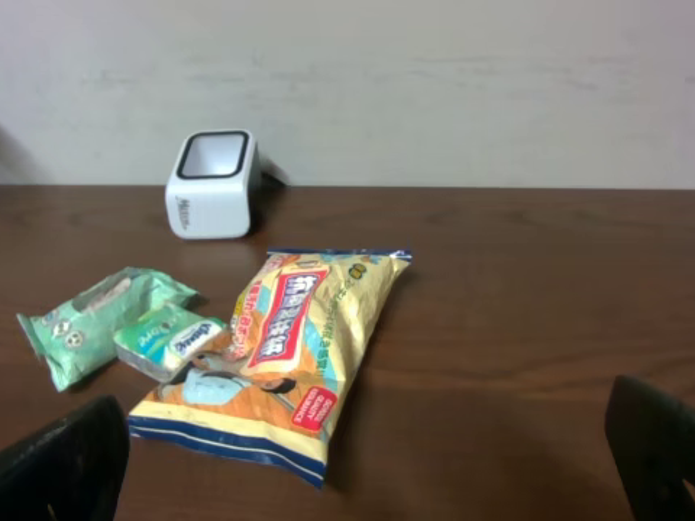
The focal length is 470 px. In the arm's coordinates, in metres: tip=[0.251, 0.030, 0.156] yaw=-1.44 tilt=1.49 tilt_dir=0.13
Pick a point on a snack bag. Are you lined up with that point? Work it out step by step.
Snack bag: pixel (68, 335)
Going straight down, the gripper lands: below the image
Gap right in the image ~ -0.208 m
Gap up in the image ~ 0.194 m
Image right, in the arm's axes = (cos(yaw), sin(yaw)) = (cos(-1.44), sin(-1.44)) = (0.130, -0.991)
Image up, in the arm's axes = (-sin(yaw), cos(yaw)) = (0.991, 0.130)
Move = gap right * image right + gap up * image up = -0.208 * (0.130, -0.991) + 0.194 * (0.991, 0.130) = (0.165, 0.231) m
Target = tip + move = (0.251, 0.030) + (0.165, 0.231) = (0.416, 0.261) m
Length of the move = sqrt(0.165**2 + 0.231**2) = 0.284 m
Lined up (within 0.02 m)? 0.284 >= 0.02, so no
